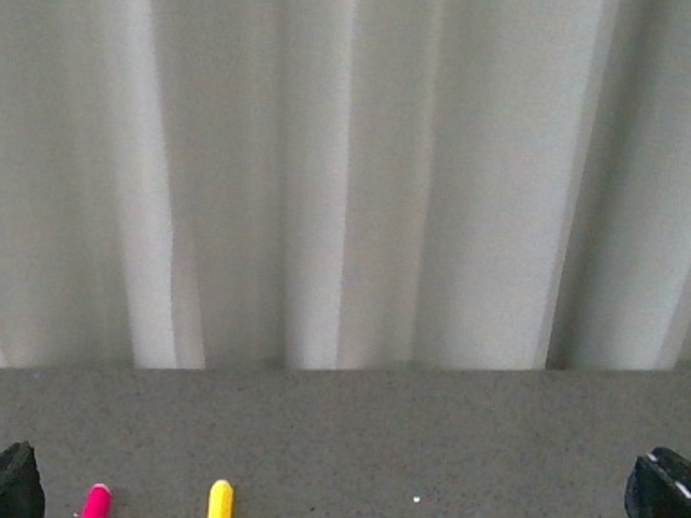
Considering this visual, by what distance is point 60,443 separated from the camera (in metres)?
0.533

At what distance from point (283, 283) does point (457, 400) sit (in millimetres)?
184

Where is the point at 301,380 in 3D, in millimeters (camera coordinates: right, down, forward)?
(-40, 108, 633)

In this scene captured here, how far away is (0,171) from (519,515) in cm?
46.9

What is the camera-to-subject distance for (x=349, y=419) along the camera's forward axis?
0.584 metres

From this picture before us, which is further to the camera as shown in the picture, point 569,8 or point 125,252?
point 125,252

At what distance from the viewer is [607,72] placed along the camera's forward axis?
22.38 inches

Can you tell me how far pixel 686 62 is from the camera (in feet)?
1.914

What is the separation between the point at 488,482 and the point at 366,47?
32.7 centimetres

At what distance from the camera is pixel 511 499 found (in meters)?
0.511

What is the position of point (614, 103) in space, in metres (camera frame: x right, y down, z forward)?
(0.213, -0.124, 0.609)

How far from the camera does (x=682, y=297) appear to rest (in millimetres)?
651

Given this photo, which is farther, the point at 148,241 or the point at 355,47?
the point at 148,241

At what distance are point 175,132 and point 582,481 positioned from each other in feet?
1.299

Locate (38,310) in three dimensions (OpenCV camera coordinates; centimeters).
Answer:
(-27.9, 4.6, 62.4)

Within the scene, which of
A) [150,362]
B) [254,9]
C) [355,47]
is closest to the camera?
[355,47]

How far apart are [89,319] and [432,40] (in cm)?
39.7

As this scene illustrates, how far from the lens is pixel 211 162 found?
58.6 cm

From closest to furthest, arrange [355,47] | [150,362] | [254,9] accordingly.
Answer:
[355,47] < [254,9] < [150,362]

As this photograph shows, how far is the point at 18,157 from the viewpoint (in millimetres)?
560

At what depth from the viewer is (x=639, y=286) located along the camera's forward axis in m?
0.662

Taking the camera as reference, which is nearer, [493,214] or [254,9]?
[254,9]

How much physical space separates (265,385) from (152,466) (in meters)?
0.138
